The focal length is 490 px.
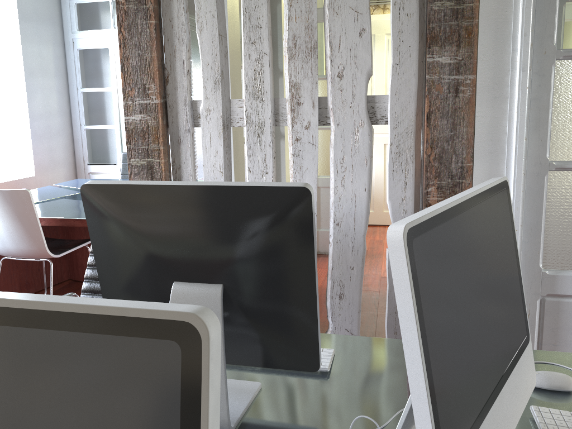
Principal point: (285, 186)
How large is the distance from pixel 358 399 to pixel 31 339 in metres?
0.84

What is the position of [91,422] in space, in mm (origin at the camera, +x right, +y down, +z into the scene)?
(-145, 176, 368)

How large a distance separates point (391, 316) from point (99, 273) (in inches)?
54.6

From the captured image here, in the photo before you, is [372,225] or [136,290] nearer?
[136,290]

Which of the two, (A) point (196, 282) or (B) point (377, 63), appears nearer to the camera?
(A) point (196, 282)

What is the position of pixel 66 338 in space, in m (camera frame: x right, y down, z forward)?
(-0.17, 0.11, 0.37)

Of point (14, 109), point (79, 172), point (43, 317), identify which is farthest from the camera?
point (79, 172)

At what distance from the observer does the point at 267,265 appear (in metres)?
0.96

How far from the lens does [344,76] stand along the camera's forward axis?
1.99 meters

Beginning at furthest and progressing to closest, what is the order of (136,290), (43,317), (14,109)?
(14,109) → (136,290) → (43,317)

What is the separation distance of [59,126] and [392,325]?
4857 mm

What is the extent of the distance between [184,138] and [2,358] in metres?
1.84

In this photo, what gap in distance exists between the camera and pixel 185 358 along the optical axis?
0.35 metres

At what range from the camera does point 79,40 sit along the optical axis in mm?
5673

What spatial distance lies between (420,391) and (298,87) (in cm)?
158

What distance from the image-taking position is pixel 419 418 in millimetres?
605

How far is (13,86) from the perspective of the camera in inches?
204

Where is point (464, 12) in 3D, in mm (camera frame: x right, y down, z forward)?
(654, -641, 1813)

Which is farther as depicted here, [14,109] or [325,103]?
[14,109]

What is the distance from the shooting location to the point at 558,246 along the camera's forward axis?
1.93 m

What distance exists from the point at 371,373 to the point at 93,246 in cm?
70

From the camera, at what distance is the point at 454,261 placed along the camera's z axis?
702mm

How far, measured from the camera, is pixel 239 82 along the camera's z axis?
2498 mm
